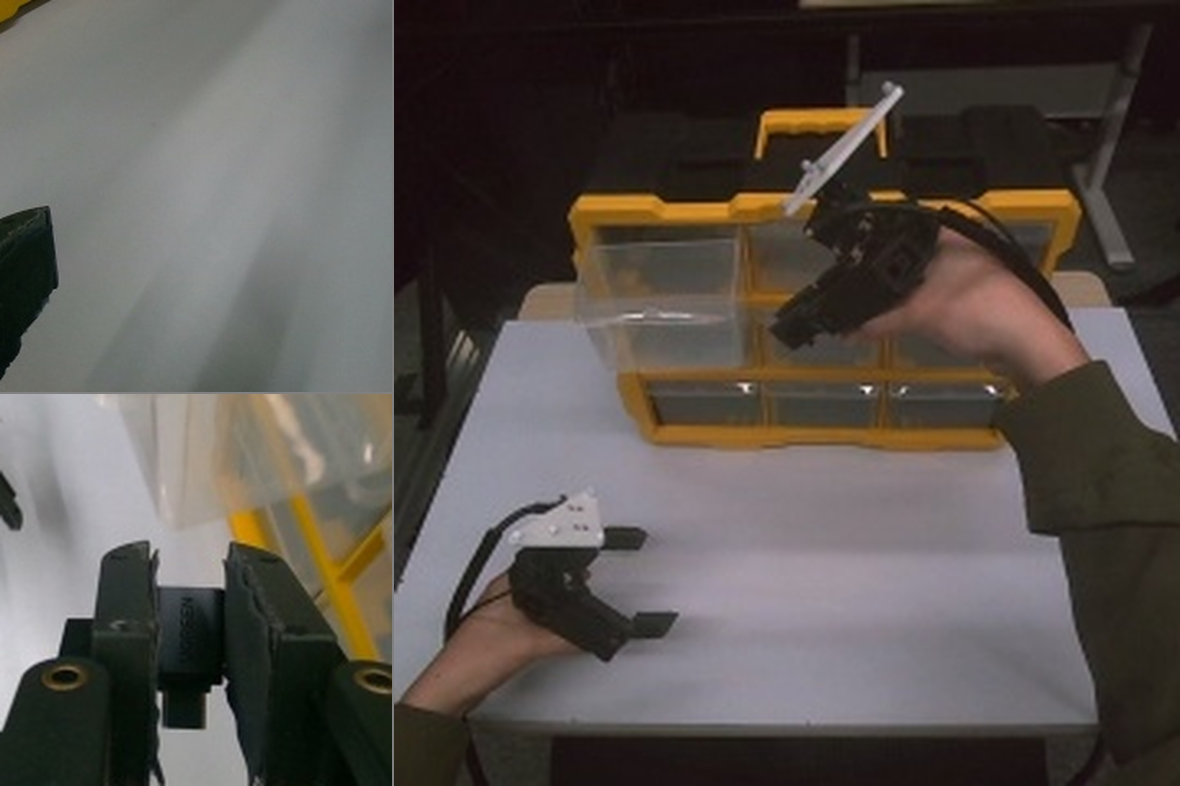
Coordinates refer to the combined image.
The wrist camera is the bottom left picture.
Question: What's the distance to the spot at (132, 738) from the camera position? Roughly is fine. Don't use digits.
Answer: Three inches.

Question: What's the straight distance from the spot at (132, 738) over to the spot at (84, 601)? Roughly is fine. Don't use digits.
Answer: Twelve inches.

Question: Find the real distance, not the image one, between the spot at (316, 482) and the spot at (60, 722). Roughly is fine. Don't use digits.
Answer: Five inches.

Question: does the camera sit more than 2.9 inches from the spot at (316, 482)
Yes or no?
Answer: Yes.

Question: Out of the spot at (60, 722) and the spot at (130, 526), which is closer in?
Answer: The spot at (60, 722).

